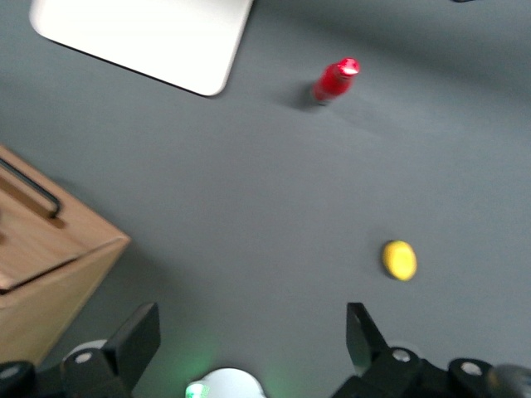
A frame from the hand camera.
For the yellow lemon-like fruit, the width is 3 inches.
As for the red bottle and the yellow lemon-like fruit, the farther away is the yellow lemon-like fruit.
The Euclidean distance from the cream tray @ column 142, row 32 to the red bottle @ column 335, row 80 measures 16 inches.
